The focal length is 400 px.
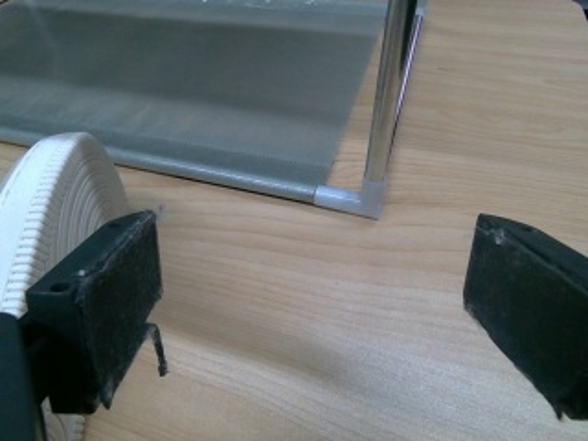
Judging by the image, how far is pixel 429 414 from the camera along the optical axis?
0.150 m

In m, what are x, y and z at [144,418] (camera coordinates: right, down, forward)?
(-0.057, 0.076, 0.150)

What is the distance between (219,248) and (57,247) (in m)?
0.082

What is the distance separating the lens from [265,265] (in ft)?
0.643

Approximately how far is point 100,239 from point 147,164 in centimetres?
17.1

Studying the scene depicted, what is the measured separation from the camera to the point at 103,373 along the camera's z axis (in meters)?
0.070

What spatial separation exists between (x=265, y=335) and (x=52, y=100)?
0.257 metres

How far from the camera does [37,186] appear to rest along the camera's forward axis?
0.133m

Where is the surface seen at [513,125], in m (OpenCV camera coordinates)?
(0.143, -0.062, 0.264)

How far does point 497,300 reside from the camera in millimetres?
89

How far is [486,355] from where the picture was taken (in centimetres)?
16.4

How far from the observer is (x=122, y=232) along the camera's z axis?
0.282ft

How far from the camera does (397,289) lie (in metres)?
0.186

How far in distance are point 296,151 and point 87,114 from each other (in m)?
0.159

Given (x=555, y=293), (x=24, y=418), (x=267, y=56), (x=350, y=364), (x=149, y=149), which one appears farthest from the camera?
(x=267, y=56)

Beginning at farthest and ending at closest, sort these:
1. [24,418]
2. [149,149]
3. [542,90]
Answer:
[542,90] → [149,149] → [24,418]

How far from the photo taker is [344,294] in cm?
18.4

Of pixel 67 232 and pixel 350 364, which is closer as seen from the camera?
pixel 67 232

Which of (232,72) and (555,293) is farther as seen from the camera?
(232,72)

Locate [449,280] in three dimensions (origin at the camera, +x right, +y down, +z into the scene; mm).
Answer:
(72, 28, 188)

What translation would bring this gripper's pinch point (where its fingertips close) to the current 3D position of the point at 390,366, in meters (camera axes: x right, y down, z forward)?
(0.034, 0.052, 0.049)

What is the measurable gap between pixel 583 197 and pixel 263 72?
0.227m

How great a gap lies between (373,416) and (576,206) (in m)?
0.159

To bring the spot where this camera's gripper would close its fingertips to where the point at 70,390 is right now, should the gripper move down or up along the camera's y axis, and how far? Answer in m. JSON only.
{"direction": "down", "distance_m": 0.023}

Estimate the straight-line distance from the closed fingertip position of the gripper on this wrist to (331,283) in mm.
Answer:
80

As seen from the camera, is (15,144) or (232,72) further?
(232,72)

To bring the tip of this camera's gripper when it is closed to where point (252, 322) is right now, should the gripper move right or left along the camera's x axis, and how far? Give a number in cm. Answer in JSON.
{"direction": "left", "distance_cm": 2.3}
